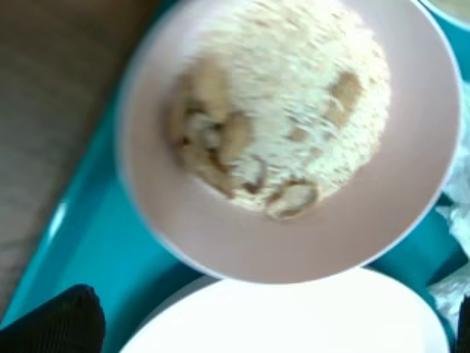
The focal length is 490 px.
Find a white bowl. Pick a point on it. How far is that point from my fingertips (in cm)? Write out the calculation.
Where the fingertips would meet: at (276, 312), depth: about 9.5 cm
White bowl: at (244, 247), depth: about 20.1 cm
Forward = object depth - fingertip depth = 20.1 - 9.5 = 10.6 cm
Right of the fingertips: about -1.4 cm
Down from the fingertips: about 1.1 cm
Distance = sqrt(forward^2 + right^2 + down^2) = sqrt(10.6^2 + (-1.4)^2 + 1.1^2) = 10.7 cm
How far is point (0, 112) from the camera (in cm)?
19.1
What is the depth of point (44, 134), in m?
0.20
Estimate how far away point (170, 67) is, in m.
0.18
